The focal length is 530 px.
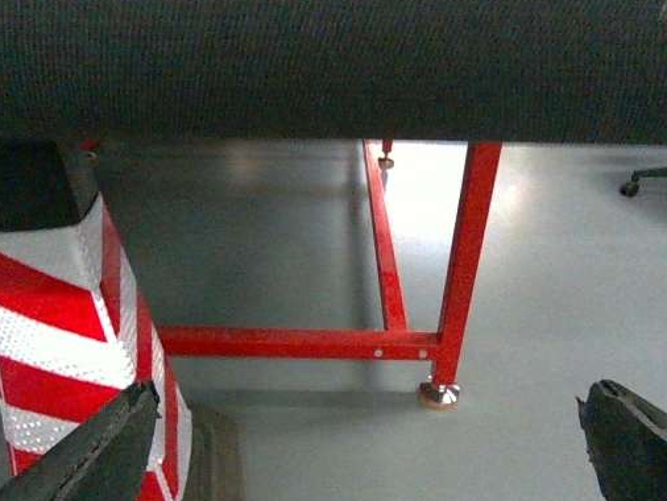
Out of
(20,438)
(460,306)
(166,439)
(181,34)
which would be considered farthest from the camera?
(460,306)

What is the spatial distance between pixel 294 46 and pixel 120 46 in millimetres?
47

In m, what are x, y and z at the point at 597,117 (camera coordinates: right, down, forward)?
(0.083, -0.042, 0.171)

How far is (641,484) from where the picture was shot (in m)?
0.083

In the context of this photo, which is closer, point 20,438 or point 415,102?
point 415,102

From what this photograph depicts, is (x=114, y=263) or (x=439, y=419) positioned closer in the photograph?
(x=114, y=263)

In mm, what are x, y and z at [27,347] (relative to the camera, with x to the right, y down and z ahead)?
(-330, 104, 556)

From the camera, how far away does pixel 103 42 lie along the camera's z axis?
0.143m

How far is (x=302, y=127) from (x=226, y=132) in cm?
2.4

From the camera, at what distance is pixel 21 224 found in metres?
0.512

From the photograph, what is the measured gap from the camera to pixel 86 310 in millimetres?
555

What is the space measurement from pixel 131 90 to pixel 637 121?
0.508ft

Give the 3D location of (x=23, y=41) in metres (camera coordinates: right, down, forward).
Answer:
(-0.084, -0.057, 0.144)

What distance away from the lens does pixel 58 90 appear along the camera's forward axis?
0.497 feet

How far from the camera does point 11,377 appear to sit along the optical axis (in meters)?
0.565

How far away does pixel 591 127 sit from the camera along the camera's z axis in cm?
17.5

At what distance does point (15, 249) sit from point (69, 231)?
0.056 metres

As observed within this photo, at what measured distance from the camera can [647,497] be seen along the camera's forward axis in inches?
3.21

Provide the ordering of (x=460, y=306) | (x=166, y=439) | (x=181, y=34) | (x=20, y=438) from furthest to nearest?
(x=460, y=306), (x=166, y=439), (x=20, y=438), (x=181, y=34)

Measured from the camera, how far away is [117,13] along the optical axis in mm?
141

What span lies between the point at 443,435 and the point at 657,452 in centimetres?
91.3

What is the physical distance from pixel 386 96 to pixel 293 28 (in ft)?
0.109

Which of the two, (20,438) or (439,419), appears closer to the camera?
(20,438)
